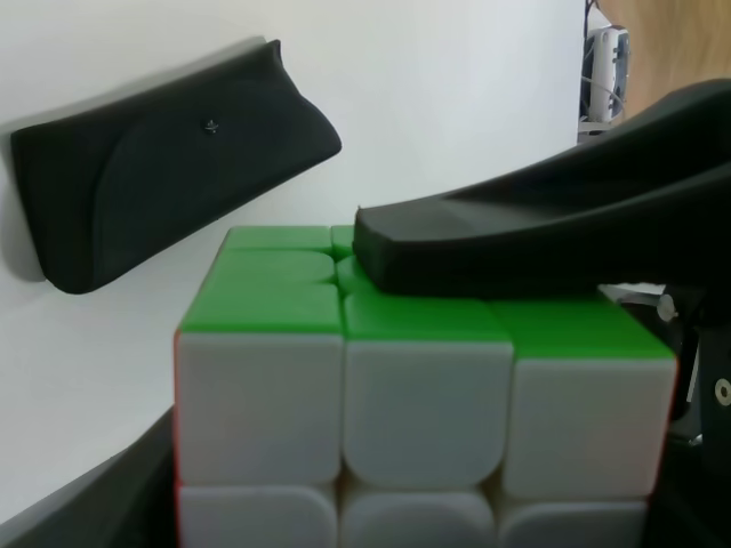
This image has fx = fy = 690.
Q1. How much farther into the scene does the surface at [701, 37] lie than the surface at [284, 352] in cm? Answer in a sentence.
A1. The surface at [701, 37] is more remote from the camera than the surface at [284, 352] by 302.6 cm.

Q2. How much farther into the scene does the surface at [73, 67] lie than the cube at [344, 424] in cm? Answer in a sentence.
A2. The surface at [73, 67] is more remote from the camera than the cube at [344, 424] by 22.8 cm.

Q3. How much farther into the scene does the surface at [515, 93] lie than the surface at [616, 348] in cm? Answer in a sentence.
A3. The surface at [515, 93] is more remote from the camera than the surface at [616, 348] by 56.0 cm.

Q4. How much farther into the scene does the surface at [178, 279] lie than the surface at [274, 413] in cm? Answer in a sentence.
A4. The surface at [178, 279] is more remote from the camera than the surface at [274, 413] by 29.7 cm.

